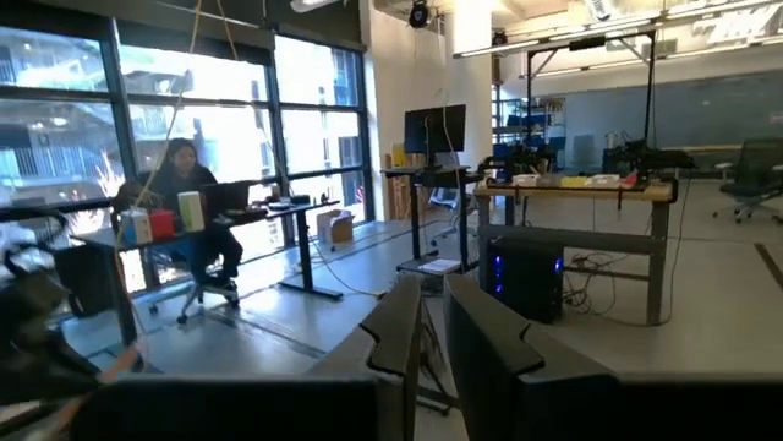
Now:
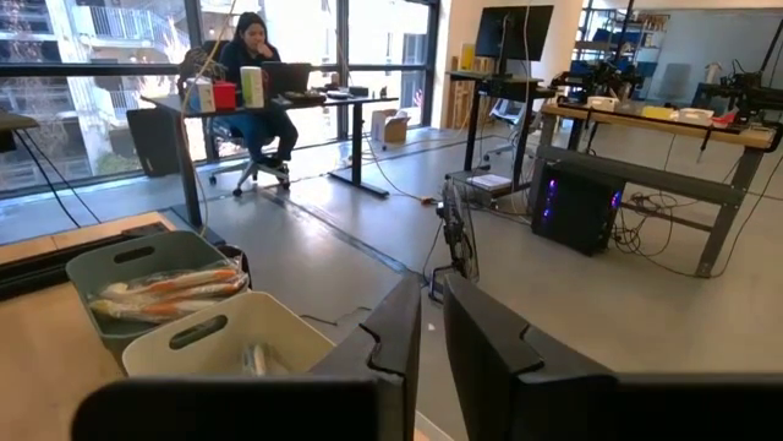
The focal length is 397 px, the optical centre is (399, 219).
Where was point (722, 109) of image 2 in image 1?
[626, 171]
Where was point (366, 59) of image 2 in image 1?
[305, 166]
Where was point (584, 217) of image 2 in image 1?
[534, 287]
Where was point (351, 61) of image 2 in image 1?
[290, 171]
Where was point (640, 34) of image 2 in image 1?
[545, 116]
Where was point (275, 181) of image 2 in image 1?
[223, 301]
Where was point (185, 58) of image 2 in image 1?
[118, 191]
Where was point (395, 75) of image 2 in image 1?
[335, 177]
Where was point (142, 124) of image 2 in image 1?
[71, 262]
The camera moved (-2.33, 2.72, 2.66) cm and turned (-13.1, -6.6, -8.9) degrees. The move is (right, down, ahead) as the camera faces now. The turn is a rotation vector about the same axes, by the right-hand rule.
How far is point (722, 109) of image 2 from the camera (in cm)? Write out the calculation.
Same point in image 1: (626, 171)
Lens distortion: small
Without the rotation = (626, 171) rotated by (13.1, 6.6, 8.9) degrees = (717, 112)
Disparity in x = 717 - 722 = -5 px, too small to triangulate
Depth by eye ≈ 257.9 cm
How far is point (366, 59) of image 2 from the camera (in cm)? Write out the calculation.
Same point in image 1: (305, 166)
Lens distortion: small
Without the rotation = (305, 166) rotated by (13.1, 6.6, 8.9) degrees = (365, 60)
Disparity in x = 365 - 366 = -1 px, too small to triangulate
Depth by eye ≈ 454.5 cm
